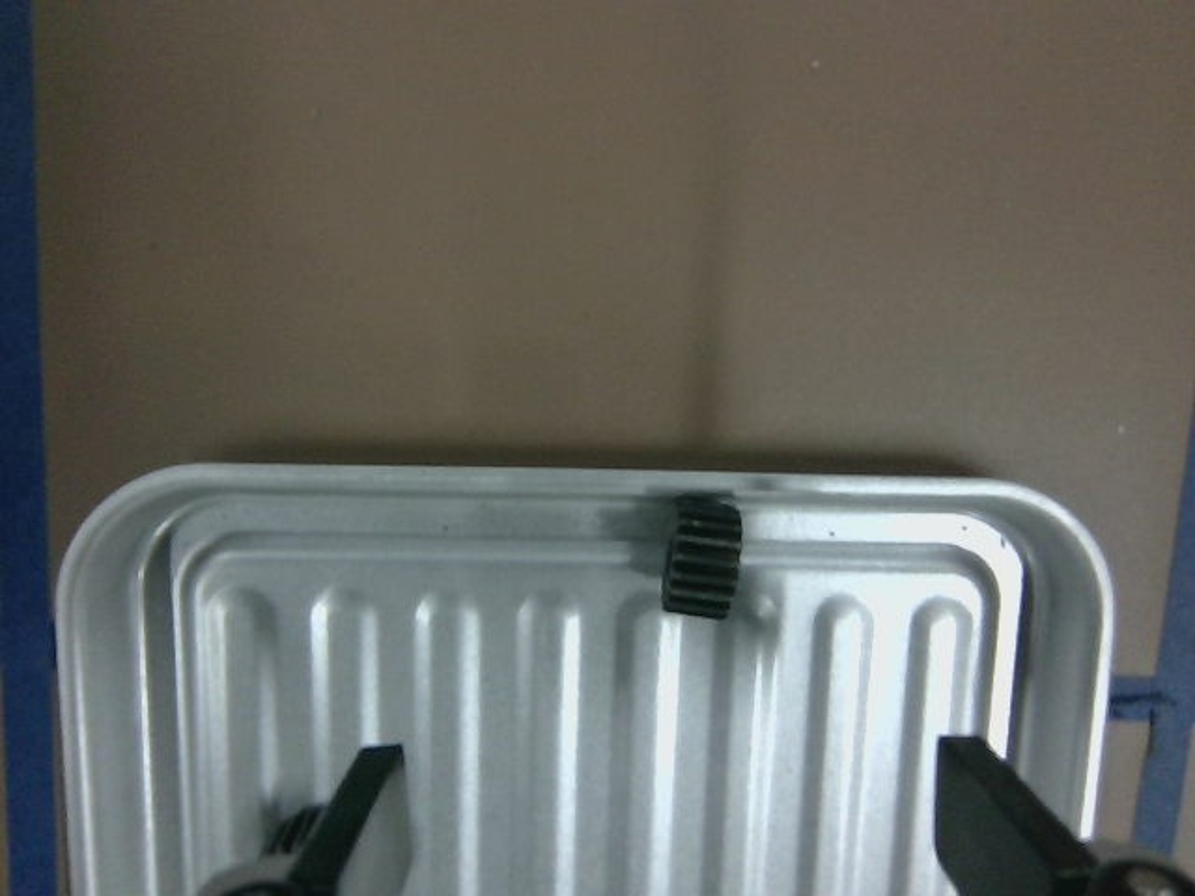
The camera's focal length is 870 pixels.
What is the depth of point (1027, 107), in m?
0.17
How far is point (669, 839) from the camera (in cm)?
18.2
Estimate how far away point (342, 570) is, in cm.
17.2
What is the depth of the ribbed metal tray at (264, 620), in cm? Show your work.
Actual span ~ 20.6 cm
Edge pixels: (62, 681), (1104, 681)
Span in the image = 1104 - 62 = 1042 px
Depth = focal length * actual span / span in the image = 870 * 20.6 / 1042 = 17.2 cm
